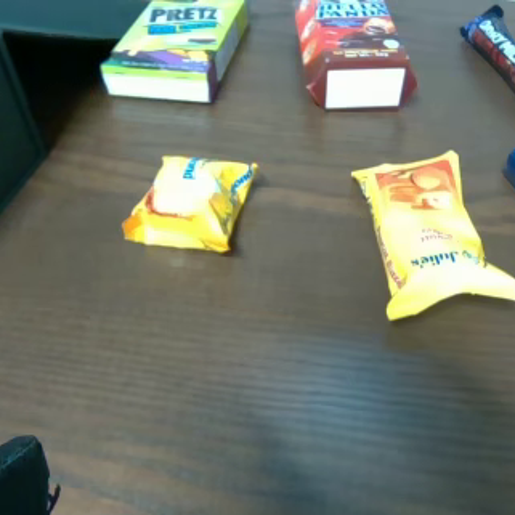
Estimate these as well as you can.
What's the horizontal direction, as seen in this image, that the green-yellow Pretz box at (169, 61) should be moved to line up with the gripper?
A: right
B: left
A

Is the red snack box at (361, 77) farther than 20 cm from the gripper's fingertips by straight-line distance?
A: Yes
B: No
A

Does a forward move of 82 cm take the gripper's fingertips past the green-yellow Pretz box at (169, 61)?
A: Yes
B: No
A

